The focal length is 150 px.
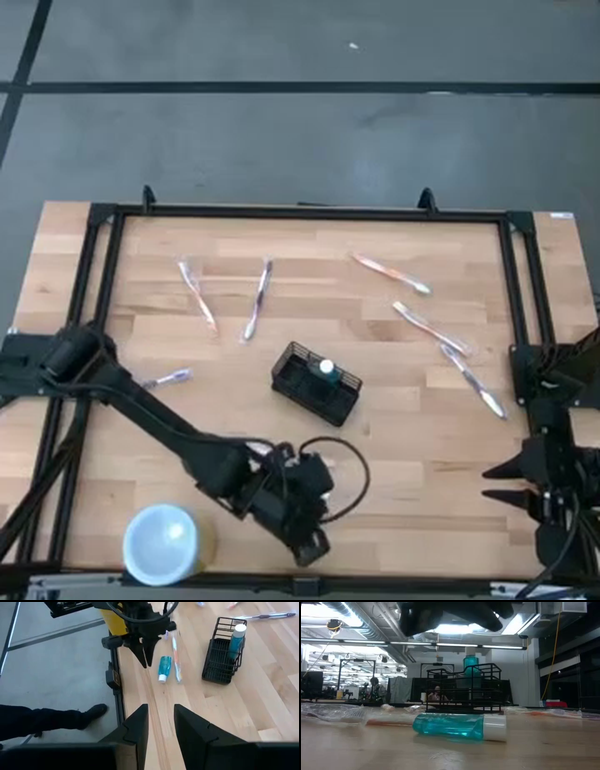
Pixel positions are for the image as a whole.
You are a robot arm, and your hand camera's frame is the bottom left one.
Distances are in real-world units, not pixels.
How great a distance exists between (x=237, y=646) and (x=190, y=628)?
0.22m

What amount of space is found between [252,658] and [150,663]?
0.32m

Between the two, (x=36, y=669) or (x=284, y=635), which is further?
(x=36, y=669)

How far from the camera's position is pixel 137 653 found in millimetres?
367

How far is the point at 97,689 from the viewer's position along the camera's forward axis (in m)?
1.50

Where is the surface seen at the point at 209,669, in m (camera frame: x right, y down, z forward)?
(0.182, -0.046, 0.450)

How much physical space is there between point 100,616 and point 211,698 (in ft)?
6.29

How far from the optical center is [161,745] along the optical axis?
40.3 cm

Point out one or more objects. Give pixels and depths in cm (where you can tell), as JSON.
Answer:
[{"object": "black wire caddy", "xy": [223, 653]}, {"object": "blue white-capped bottle", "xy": [237, 636], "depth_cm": 34.6}, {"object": "wrapped toothbrush", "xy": [176, 662], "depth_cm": 49.7}]

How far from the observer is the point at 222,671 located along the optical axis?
43.6cm

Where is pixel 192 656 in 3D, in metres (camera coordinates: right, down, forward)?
(0.143, -0.094, 0.499)

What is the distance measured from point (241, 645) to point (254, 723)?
0.20 meters

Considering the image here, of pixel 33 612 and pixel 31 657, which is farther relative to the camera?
pixel 33 612

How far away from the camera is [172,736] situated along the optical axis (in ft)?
1.34

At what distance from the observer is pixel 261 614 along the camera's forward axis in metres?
0.52

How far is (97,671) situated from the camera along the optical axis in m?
1.58

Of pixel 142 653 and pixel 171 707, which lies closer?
pixel 142 653

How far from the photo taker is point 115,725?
4.353 ft
